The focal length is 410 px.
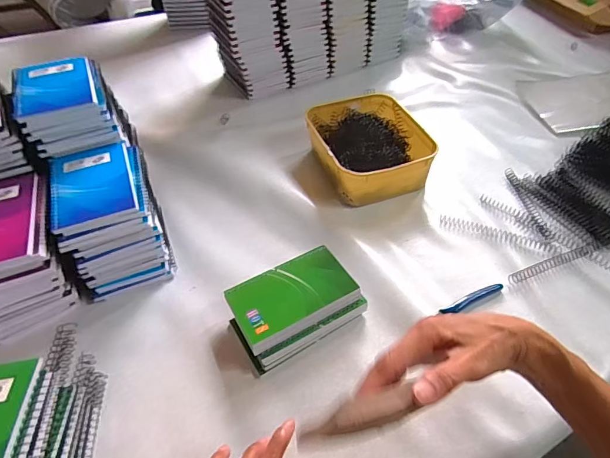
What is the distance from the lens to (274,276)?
466 millimetres

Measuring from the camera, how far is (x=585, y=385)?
279mm

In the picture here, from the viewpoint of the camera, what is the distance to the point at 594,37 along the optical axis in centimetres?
102.4

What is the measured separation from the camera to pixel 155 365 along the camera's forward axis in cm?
44.3

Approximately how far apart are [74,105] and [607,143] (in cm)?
75.6

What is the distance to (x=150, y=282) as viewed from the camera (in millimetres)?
525

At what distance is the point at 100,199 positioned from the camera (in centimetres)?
45.8

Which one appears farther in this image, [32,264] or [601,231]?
[601,231]

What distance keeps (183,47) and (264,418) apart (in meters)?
0.933

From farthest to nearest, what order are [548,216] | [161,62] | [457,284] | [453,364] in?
[161,62] → [548,216] → [457,284] → [453,364]

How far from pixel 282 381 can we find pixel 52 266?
0.265m

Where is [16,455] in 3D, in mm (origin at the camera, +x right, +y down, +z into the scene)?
(-206, 163, 314)

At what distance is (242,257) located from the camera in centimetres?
55.1

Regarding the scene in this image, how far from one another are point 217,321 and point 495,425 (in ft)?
1.024

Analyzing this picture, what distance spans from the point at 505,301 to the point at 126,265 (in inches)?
17.87

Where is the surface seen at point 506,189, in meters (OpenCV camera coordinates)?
(0.314, -0.061, 0.604)

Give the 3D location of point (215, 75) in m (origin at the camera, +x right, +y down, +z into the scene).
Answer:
(-0.195, -0.339, 0.918)

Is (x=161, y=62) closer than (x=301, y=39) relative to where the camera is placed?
No

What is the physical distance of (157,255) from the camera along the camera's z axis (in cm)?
50.7

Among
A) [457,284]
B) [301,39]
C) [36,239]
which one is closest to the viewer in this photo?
[36,239]

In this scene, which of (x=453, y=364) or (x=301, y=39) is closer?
(x=453, y=364)

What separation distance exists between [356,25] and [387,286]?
61.3 cm

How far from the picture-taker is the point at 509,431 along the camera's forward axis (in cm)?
37.0
